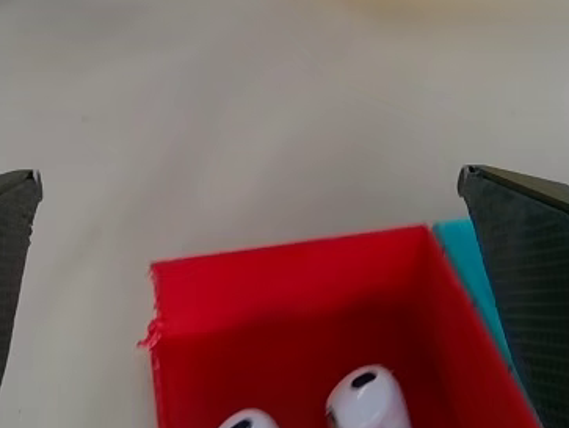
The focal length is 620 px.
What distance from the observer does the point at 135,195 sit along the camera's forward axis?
215 mm

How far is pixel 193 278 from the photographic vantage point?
16.2cm

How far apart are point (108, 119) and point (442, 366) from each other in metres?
0.153

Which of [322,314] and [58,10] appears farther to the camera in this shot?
[58,10]

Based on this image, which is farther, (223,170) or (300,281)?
(223,170)

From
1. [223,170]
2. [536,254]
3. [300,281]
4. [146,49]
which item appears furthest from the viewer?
[146,49]

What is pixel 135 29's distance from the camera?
0.289 metres

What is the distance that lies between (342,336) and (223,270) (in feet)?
0.133

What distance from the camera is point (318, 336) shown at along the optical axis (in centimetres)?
17.8

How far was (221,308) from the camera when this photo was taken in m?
0.171

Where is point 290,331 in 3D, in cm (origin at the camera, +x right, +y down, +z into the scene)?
(0.1, 3.3, 17.8)

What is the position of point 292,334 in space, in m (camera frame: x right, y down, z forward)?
(0.002, 0.033, 0.177)

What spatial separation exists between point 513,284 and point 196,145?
0.528 feet

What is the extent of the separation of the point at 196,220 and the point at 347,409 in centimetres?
8.3

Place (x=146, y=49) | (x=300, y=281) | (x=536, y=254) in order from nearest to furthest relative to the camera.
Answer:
(x=536, y=254), (x=300, y=281), (x=146, y=49)

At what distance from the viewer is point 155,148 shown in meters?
0.232

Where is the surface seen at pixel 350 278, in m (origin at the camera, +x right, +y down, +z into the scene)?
(0.018, 0.017, 0.174)

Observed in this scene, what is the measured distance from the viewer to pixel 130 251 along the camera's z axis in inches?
7.76

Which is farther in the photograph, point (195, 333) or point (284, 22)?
point (284, 22)

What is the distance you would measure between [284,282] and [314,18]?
0.596 feet

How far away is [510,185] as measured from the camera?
0.314 feet

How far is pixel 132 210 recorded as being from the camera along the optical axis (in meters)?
0.209
